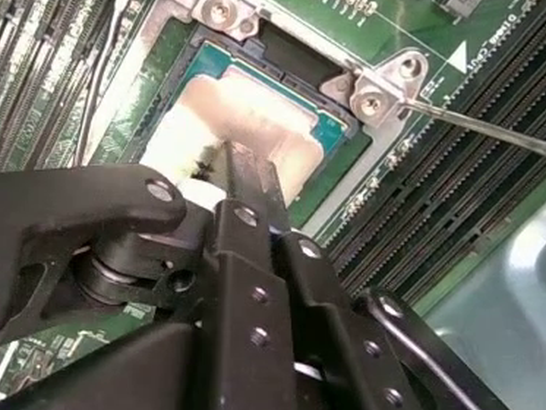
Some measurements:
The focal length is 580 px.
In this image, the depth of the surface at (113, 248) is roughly 10 centimetres.
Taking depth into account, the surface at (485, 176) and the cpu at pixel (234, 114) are 7 centimetres apart.
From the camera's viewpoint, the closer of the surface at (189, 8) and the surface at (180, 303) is the surface at (180, 303).
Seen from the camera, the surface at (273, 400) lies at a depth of 7 centimetres.
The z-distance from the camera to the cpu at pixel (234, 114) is 15 centimetres.
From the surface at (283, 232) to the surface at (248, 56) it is 5 centimetres.
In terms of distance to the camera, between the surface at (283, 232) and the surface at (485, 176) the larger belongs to the surface at (485, 176).
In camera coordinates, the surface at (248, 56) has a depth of 15 centimetres.
